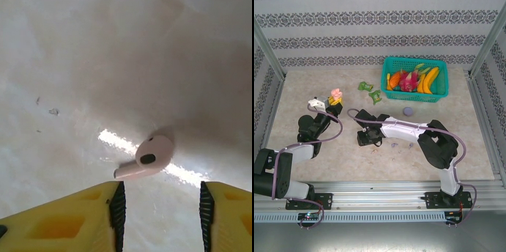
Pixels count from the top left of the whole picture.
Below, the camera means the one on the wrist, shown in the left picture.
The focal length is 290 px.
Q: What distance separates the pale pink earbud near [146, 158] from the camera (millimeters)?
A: 110
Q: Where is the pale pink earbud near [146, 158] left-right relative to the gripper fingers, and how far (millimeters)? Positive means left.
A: 6
